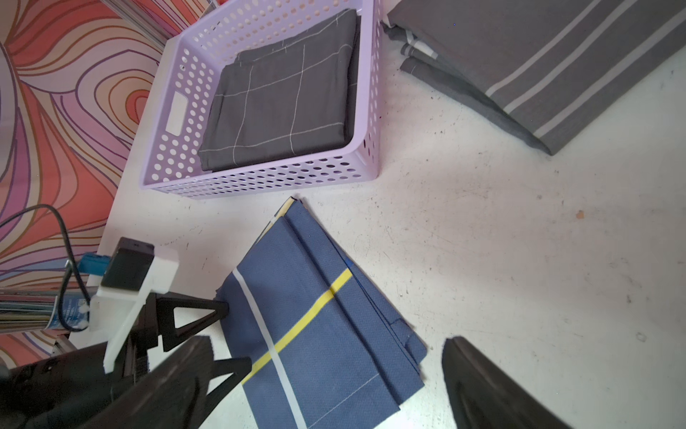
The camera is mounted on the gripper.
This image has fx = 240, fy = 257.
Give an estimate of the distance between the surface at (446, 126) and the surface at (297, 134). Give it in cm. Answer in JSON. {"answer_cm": 15.8}
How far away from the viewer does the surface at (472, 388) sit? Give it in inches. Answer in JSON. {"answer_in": 3.1}
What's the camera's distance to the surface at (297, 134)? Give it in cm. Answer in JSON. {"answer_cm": 27.5}
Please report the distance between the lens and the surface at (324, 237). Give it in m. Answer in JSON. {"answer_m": 0.273}
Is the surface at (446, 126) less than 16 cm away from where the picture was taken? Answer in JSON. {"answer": false}
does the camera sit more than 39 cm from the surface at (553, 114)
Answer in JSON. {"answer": false}
